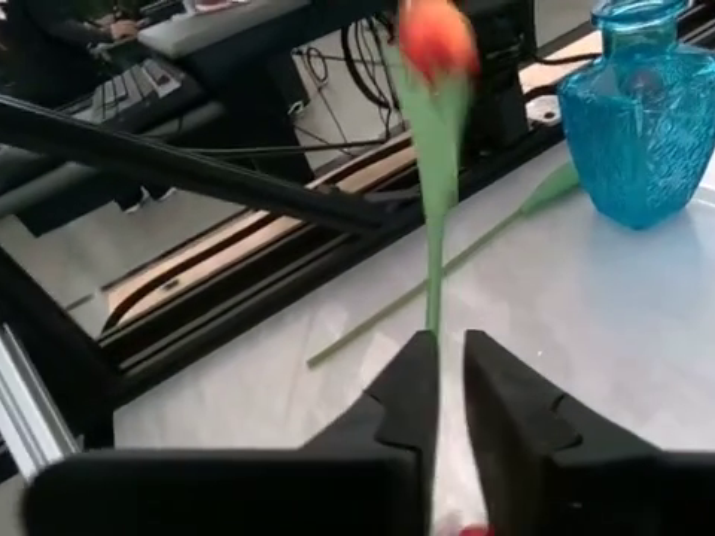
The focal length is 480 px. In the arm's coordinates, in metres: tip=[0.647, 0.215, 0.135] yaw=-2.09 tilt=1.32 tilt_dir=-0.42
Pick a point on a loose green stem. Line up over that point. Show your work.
Loose green stem: pixel (370, 320)
Spot straight below the gripper: below the image
Offset right in the image ≈ -0.077 m
Offset up in the image ≈ 0.155 m
Image right, in the arm's axes = (cos(yaw), sin(yaw)) = (cos(-2.09), sin(-2.09)) = (-0.496, -0.868)
Image up, in the arm's axes = (-sin(yaw), cos(yaw)) = (0.868, -0.496)
Move = offset right × image right + offset up × image up = -0.077 × (-0.496, -0.868) + 0.155 × (0.868, -0.496) = (0.173, -0.010) m
Goal = tip + move = (0.647, 0.215) + (0.173, -0.010) = (0.820, 0.205) m
Length of the move = √(0.173² + (-0.010)²) = 0.173 m
Lined up already (within 0.02 m)? 0.173 ≥ 0.02, so no
